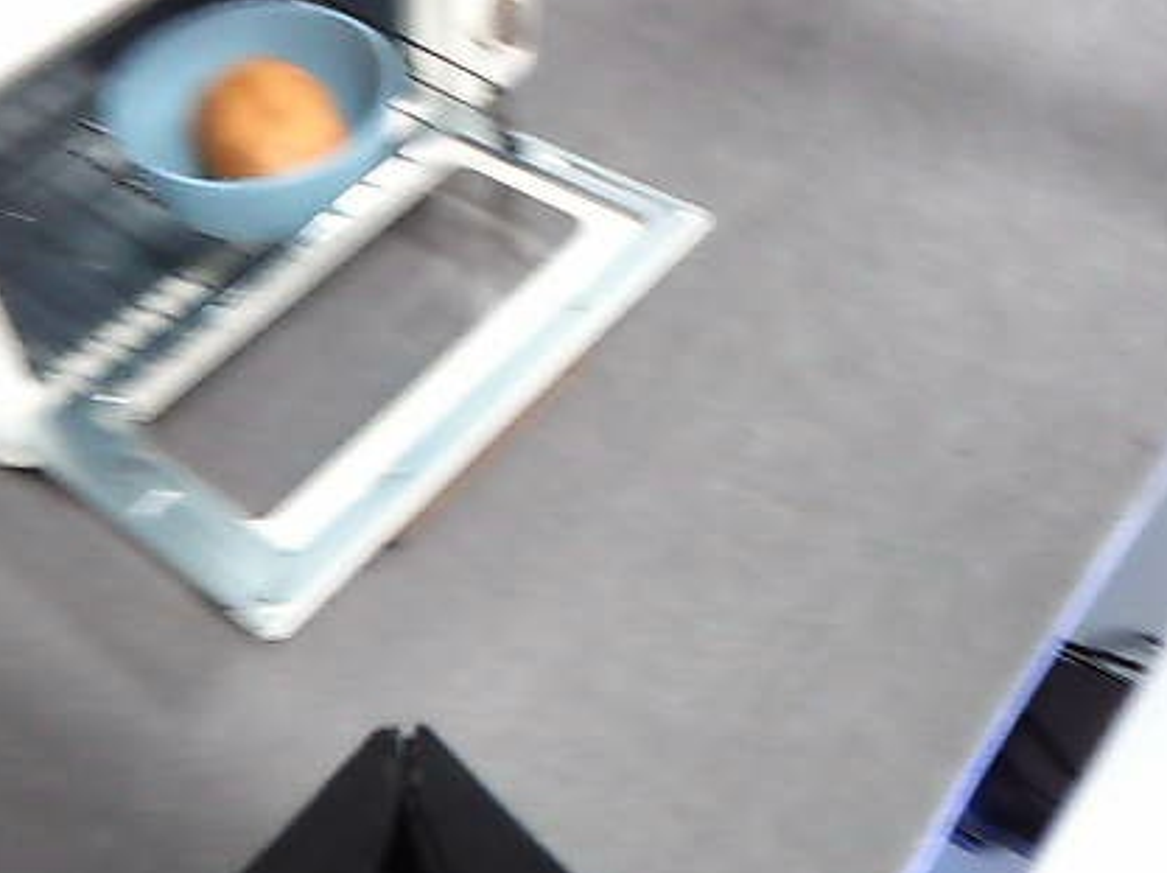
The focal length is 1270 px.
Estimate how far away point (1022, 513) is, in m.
0.535
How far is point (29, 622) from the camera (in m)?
0.538
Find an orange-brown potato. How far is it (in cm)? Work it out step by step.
Position in the image: (264, 121)
Edges: (196, 139), (329, 94)
Size in the image = sqrt((329 - 196)^2 + (139 - 94)^2) = 140 px
True size ≈ 6.4 cm
Distance = focal length * true size / size in the image = 1270 * 6.4 / 140 = 58.1 cm
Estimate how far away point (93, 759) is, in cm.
50.0
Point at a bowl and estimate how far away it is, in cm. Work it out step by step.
Position in the image: (152, 85)
Edges: (184, 15), (338, 193)
Size in the image = sqrt((338 - 184)^2 + (193 - 15)^2) = 235 px
True size ≈ 10.8 cm
Distance = focal length * true size / size in the image = 1270 * 10.8 / 235 = 58.4 cm
